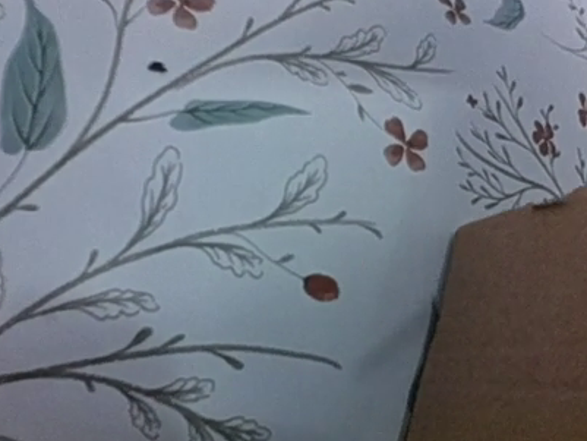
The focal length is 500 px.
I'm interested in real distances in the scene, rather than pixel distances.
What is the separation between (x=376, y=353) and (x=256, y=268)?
3.2cm

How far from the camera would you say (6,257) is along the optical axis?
78mm

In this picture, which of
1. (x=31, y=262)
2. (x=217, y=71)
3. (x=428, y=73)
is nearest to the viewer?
(x=31, y=262)

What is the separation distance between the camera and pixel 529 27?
0.504ft

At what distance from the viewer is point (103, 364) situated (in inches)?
3.21

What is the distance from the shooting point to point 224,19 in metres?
0.105

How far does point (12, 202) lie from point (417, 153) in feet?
0.298

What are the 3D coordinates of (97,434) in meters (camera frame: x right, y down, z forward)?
(-0.036, 0.037, 0.078)

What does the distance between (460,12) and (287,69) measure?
0.220 ft

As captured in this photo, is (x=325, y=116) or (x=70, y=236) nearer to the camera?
(x=70, y=236)

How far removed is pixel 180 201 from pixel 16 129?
0.114 ft

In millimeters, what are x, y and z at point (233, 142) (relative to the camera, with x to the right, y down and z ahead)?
(-12, -16, 100)

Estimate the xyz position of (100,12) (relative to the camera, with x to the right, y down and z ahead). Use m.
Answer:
(-0.041, -0.043, 0.094)

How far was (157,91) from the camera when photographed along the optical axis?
0.096m

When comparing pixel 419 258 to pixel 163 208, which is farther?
pixel 419 258

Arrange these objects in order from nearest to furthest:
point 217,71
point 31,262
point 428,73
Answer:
point 31,262, point 217,71, point 428,73

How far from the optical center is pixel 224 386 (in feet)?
0.293

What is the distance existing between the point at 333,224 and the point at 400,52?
0.173 ft

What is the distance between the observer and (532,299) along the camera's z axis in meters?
0.084

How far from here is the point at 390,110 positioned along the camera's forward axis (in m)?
0.118

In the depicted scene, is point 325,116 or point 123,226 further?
point 325,116

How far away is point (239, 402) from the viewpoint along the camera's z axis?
9.0cm
